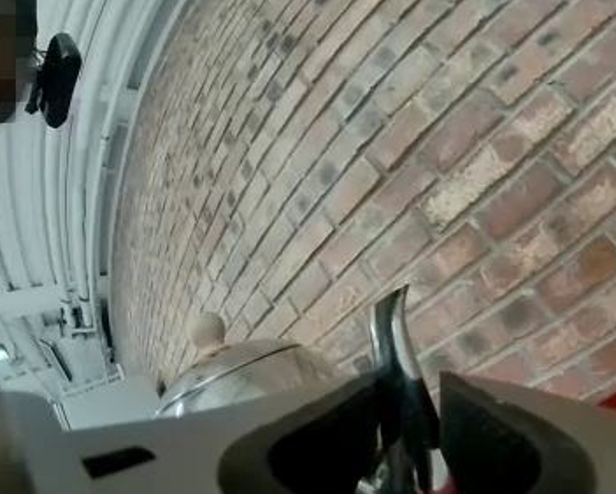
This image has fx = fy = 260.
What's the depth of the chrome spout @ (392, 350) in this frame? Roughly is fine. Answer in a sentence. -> The range from the camera to the chrome spout @ (392, 350) is 102 mm.
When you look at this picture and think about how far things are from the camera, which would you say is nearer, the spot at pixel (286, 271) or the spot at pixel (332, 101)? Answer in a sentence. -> Of the two, the spot at pixel (286, 271) and the spot at pixel (332, 101), the one nearest the camera is the spot at pixel (332, 101).
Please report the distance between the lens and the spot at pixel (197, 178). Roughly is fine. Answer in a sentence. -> The camera is separated from the spot at pixel (197, 178) by 767 mm.
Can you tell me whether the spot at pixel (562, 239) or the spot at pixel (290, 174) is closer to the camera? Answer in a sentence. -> Between the spot at pixel (290, 174) and the spot at pixel (562, 239), the nearer to the camera turns out to be the spot at pixel (562, 239).
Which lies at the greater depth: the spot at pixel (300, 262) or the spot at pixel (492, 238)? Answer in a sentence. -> Given the spot at pixel (300, 262) and the spot at pixel (492, 238), the farther one from the lens is the spot at pixel (300, 262).
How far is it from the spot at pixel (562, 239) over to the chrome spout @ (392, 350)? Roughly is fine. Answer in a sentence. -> The straight-line distance between the spot at pixel (562, 239) and the chrome spout @ (392, 350) is 268 mm.
